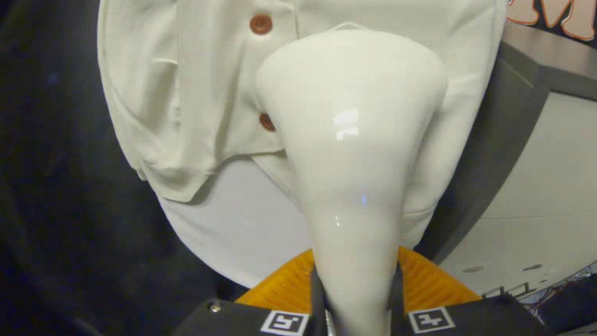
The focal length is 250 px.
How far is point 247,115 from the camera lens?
0.173 meters

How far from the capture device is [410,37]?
0.368 feet

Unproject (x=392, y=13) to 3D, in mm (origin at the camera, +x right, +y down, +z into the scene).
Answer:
(47, -97, 106)

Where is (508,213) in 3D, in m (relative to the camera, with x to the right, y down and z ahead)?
(0.176, 0.054, 0.159)

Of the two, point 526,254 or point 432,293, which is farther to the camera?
point 526,254

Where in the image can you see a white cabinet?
(590, 180)

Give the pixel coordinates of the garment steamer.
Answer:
[352, 141]

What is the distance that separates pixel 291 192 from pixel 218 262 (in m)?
0.248

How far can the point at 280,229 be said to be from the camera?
10.08 inches

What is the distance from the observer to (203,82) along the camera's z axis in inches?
6.44

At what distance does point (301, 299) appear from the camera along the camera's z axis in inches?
3.70

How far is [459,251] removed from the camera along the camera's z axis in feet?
0.744

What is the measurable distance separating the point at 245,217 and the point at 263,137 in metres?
0.123

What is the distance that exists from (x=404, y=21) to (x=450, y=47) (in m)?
0.033

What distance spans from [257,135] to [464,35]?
15.6 centimetres

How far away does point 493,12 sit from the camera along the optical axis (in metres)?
0.085

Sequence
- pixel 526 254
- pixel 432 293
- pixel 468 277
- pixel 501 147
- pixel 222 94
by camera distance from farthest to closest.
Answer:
pixel 468 277, pixel 526 254, pixel 222 94, pixel 501 147, pixel 432 293

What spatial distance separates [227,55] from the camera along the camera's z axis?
0.480 ft

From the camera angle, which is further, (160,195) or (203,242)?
(203,242)
